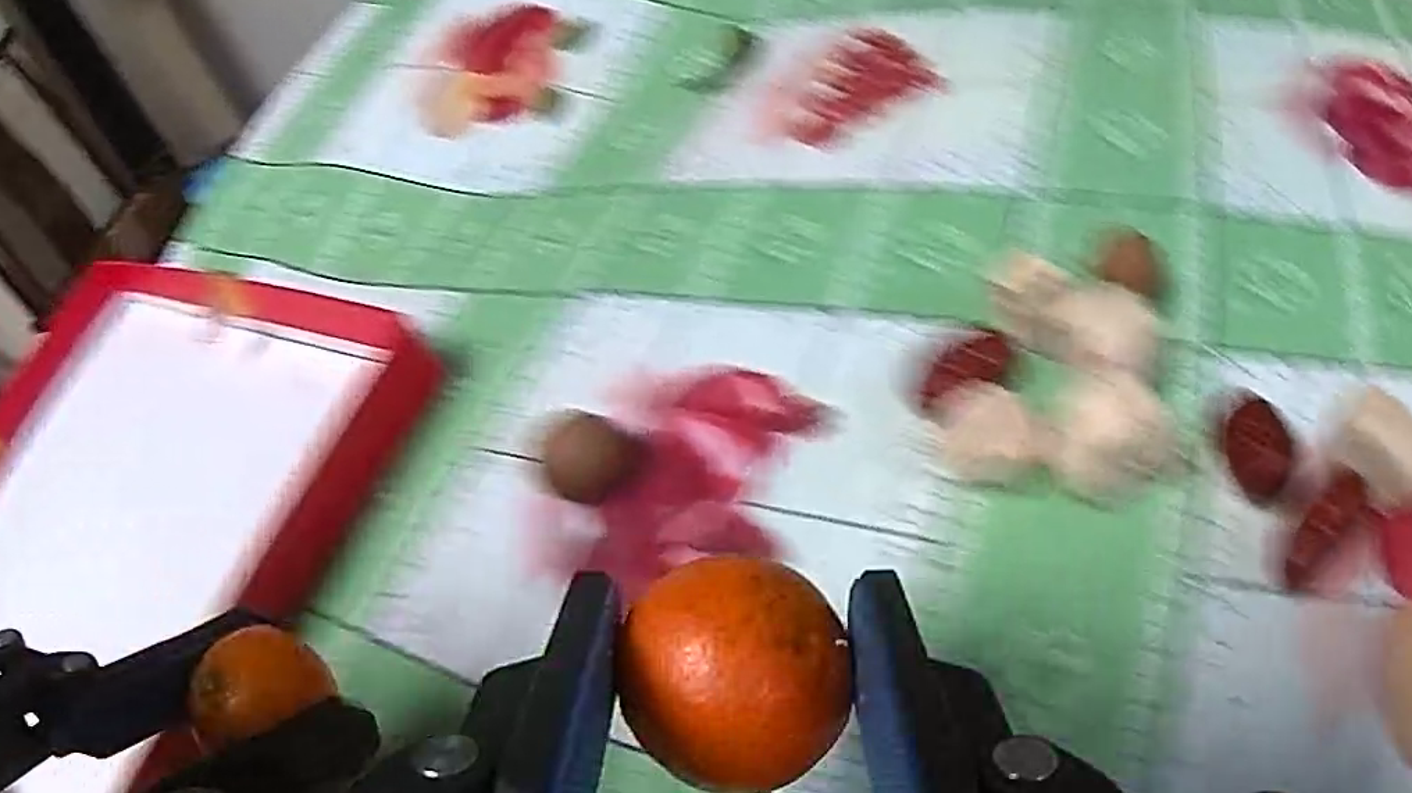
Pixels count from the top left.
Wider than 4.4 centimeters? I mean the round brown fruit at 587,454.
no
